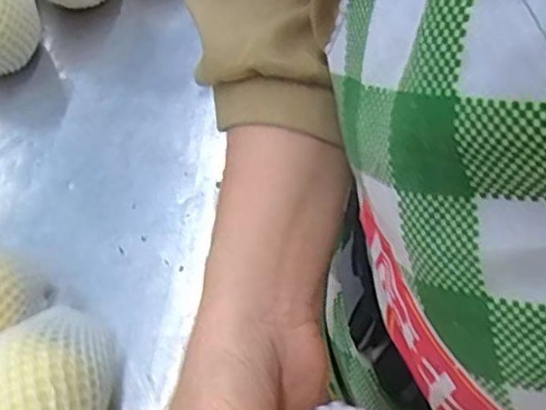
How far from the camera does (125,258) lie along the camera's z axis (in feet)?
1.678

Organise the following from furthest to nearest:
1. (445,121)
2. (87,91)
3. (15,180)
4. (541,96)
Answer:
(87,91) > (15,180) > (445,121) > (541,96)

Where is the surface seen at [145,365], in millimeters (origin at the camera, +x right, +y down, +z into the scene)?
(-94, 117, 466)

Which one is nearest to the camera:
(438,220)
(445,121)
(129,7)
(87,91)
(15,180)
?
(445,121)

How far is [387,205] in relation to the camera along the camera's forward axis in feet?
0.715

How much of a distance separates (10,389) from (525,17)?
1.110 ft

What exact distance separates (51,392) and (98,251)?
0.156m

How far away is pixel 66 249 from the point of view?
508mm

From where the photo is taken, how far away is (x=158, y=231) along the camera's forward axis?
1.719 ft

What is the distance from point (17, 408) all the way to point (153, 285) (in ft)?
0.509

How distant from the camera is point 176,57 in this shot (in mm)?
619

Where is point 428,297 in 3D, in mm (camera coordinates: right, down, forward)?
(50, 30, 211)

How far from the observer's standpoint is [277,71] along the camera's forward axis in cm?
29.4

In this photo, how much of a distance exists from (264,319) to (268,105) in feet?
0.330

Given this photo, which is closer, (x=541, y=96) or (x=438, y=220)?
(x=541, y=96)

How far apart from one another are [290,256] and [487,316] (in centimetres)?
10.3

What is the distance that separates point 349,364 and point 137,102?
0.333 meters

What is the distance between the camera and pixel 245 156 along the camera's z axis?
11.54 inches

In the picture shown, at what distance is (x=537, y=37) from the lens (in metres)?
0.148

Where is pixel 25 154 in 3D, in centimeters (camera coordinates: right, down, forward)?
(-22.0, -4.5, 54.8)

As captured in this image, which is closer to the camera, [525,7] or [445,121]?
[525,7]

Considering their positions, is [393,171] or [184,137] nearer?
[393,171]

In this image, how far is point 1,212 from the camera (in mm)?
516
